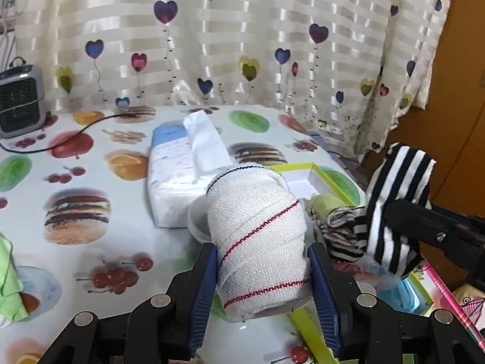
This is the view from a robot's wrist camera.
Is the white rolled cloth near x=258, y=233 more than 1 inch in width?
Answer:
Yes.
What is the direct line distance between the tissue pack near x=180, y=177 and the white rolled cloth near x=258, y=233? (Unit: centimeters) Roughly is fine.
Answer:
18 centimeters.
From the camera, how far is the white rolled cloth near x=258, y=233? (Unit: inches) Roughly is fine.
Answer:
4 inches.
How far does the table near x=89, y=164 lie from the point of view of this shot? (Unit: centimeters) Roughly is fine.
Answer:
35 centimeters.
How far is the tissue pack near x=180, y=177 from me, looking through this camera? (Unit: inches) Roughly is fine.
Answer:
11 inches.
